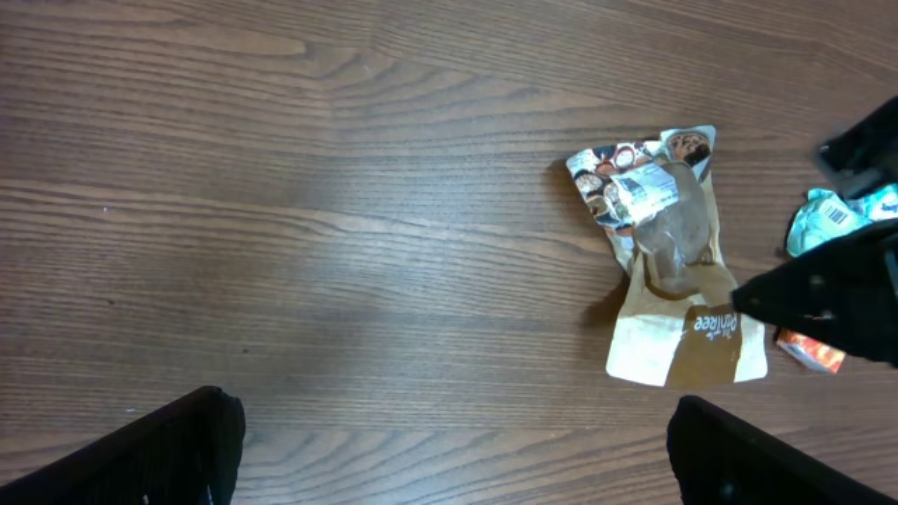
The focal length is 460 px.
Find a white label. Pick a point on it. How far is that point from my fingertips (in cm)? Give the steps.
Where the fingertips would meet: at (446, 414), depth ≈ 9.5 cm
White label: at (647, 184), depth ≈ 38.3 cm
Ahead = object depth − fingertip depth = 38.3 − 9.5 = 28.8 cm
Right of the fingertips ≈ 16.7 cm
Down from the fingertips ≈ -9.2 cm
Total distance = √(ahead² + right² + down²) = √(28.8² + 16.7² + (-9.2)²) = 34.5 cm
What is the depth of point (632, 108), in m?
0.400
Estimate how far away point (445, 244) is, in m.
0.356
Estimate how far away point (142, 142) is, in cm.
30.4
